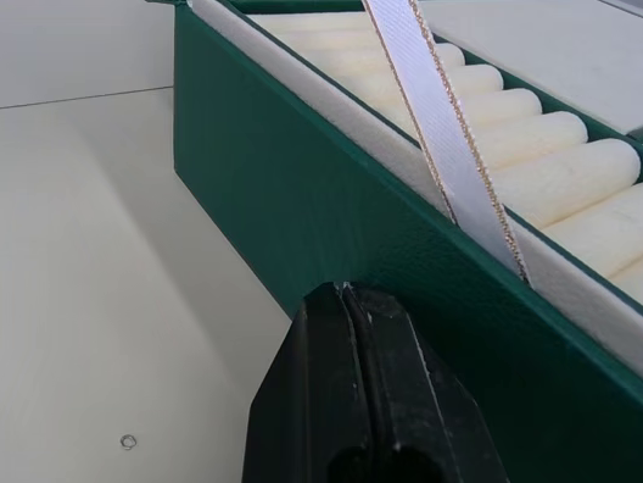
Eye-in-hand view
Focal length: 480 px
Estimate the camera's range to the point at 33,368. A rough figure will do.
11 centimeters
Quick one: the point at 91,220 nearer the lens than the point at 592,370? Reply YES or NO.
NO
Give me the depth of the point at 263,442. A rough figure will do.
6 centimeters
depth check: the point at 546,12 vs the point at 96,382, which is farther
the point at 546,12
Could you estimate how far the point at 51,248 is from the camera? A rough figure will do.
14 centimeters
